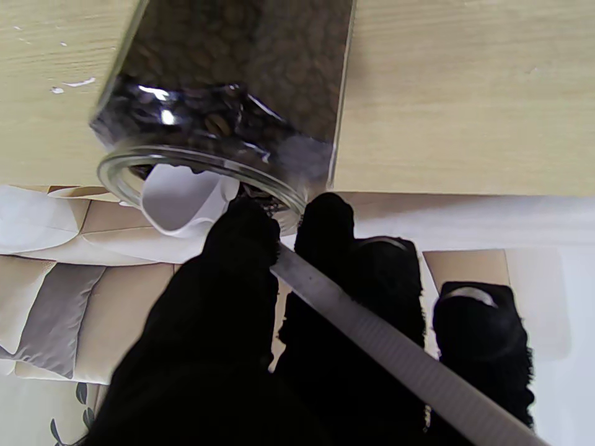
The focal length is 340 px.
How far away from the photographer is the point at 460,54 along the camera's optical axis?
22.3 cm

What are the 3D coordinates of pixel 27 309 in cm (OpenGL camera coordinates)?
(-52.5, -16.9, -66.2)

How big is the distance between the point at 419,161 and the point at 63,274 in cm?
68.3

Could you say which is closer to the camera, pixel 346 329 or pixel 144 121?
pixel 346 329

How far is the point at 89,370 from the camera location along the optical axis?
1.892 feet

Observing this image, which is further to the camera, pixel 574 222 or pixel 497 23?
pixel 574 222

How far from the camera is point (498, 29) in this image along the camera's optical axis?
0.20m

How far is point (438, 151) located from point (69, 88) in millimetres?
366

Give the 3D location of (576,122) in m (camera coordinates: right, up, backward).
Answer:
(0.226, 0.081, -0.267)

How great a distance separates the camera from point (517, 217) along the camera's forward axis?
0.40m

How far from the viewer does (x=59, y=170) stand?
0.56 metres

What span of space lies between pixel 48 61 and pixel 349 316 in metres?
0.35

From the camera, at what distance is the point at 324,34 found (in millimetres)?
145

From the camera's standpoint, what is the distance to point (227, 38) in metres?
0.12

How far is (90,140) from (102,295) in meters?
0.32

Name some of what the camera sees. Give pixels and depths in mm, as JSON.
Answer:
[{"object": "white scoop", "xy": [185, 201], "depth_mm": 136}]

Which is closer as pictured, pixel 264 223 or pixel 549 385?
pixel 264 223

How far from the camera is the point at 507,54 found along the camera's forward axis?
0.22m
